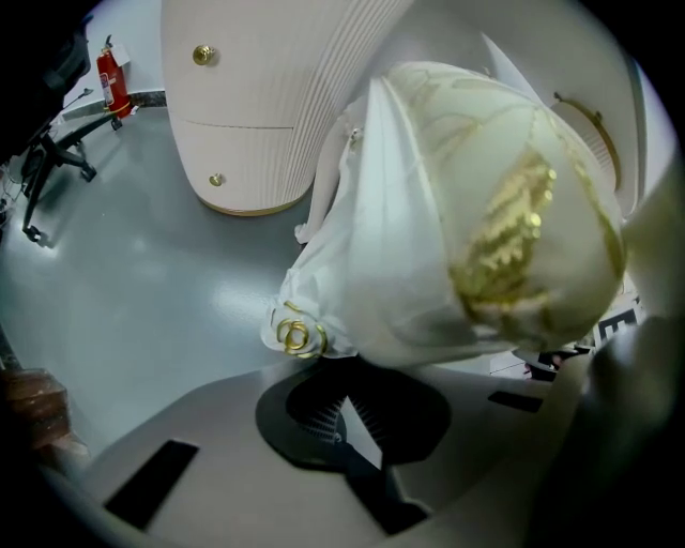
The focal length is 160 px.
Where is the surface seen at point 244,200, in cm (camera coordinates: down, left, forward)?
(-16.1, 22.2, 31.8)

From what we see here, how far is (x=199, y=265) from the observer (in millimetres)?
293

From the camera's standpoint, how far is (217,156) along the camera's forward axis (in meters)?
0.205

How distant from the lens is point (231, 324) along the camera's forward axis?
29.6 cm

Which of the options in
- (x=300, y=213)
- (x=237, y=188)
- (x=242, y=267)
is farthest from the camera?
(x=300, y=213)

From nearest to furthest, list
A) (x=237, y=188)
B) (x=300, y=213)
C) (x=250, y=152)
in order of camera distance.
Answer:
(x=250, y=152) → (x=237, y=188) → (x=300, y=213)

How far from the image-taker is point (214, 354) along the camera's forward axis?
263 mm

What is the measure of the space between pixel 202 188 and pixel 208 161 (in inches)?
3.85

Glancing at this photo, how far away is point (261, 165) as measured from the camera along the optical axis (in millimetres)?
247

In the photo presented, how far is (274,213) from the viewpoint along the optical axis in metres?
0.406

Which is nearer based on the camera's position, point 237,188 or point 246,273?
point 237,188

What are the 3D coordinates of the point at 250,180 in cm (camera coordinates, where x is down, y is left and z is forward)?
(-18.1, 18.0, 27.0)

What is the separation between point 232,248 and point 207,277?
8.8 cm

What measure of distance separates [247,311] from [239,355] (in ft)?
0.318

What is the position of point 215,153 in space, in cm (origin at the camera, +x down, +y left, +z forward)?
(-20.4, 21.9, 19.8)

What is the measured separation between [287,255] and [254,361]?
0.257 meters

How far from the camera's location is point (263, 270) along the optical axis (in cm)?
35.6

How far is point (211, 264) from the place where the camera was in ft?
1.004

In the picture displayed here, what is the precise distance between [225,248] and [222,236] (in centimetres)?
3.5

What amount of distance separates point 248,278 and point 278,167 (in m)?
0.246

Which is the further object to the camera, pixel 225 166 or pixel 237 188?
pixel 237 188

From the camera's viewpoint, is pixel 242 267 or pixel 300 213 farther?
pixel 300 213

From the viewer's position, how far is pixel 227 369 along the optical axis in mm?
266
